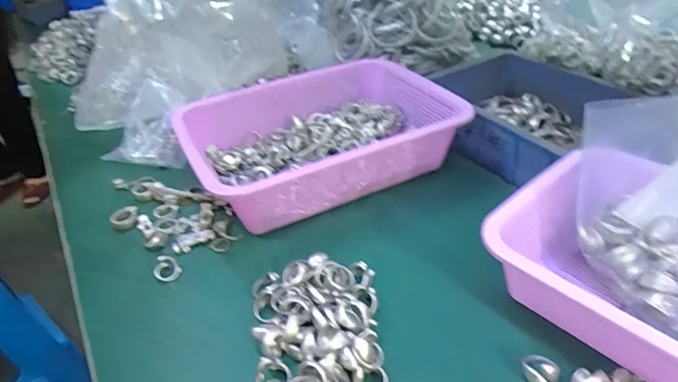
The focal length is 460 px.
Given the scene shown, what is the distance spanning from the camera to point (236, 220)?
0.50m

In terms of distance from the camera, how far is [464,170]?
0.56m

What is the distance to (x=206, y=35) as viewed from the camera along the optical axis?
662mm

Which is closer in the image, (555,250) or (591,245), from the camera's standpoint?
(591,245)

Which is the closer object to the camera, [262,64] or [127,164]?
[127,164]

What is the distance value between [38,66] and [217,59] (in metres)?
0.49

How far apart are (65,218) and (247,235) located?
0.763 feet

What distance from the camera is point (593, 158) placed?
1.331ft

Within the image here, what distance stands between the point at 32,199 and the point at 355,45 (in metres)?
1.62

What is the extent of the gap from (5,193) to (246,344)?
1.86 metres

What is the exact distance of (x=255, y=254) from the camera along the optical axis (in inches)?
17.94

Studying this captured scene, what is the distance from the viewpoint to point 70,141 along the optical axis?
69.7 cm

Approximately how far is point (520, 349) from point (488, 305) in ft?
0.18

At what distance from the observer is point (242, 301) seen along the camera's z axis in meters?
0.41

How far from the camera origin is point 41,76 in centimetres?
91.8

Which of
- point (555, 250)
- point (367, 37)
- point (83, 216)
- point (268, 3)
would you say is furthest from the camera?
point (268, 3)

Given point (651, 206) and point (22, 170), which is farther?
point (22, 170)

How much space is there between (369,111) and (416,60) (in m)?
0.17

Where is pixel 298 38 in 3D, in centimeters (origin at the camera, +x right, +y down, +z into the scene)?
(-8.2, -31.0, 93.8)

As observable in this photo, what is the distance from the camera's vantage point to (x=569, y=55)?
595mm

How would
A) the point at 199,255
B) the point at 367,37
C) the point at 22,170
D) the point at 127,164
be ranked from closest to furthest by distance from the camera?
the point at 199,255
the point at 127,164
the point at 367,37
the point at 22,170

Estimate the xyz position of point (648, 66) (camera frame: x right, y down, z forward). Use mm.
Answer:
(339, -136, 507)

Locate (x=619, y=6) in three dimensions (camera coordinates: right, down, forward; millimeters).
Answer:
(313, -206, 515)
